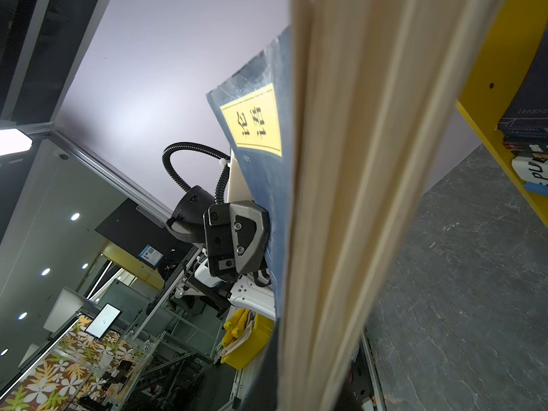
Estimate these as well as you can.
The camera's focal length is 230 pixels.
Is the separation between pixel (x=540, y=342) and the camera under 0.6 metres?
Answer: yes
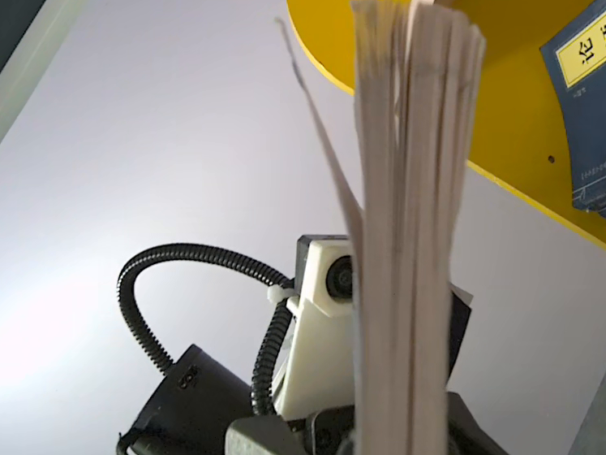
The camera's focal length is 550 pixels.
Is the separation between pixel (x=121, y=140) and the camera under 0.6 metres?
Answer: no
